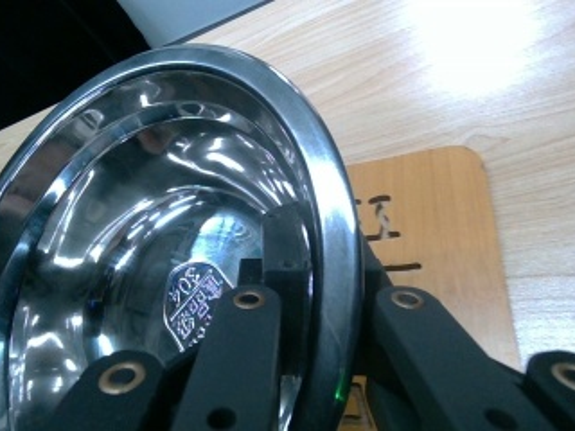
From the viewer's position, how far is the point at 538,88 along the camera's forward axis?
0.18 metres

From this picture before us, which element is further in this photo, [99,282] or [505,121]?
[505,121]

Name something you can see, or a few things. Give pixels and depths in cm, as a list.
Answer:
- small wooden board (437,236): 15.9 cm

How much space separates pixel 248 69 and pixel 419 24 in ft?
0.61

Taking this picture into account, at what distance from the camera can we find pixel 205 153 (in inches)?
5.13

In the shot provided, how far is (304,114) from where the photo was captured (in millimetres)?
85

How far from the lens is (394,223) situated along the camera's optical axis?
17.0cm

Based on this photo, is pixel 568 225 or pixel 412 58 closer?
pixel 568 225

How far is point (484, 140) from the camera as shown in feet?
0.58

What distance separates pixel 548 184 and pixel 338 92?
0.12 meters

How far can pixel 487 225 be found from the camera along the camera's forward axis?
0.15 metres

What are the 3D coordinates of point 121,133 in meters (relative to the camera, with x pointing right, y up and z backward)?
(-0.059, 0.029, -0.136)

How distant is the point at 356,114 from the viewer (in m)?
0.22

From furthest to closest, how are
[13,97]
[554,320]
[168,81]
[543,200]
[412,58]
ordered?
[13,97] → [412,58] → [543,200] → [554,320] → [168,81]

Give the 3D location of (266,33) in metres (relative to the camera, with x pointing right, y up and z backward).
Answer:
(-0.017, 0.147, -0.313)

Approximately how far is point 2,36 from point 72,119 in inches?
55.56

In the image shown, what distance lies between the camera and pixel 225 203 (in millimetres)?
132

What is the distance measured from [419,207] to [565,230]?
0.05 m
